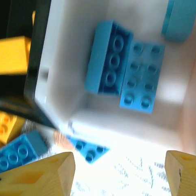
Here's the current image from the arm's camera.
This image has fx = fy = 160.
Q: Give me the fingertip distance to the white rectangular plastic tray at [120, 120]. Use cm. Format: JSON
A: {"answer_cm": 6.9}
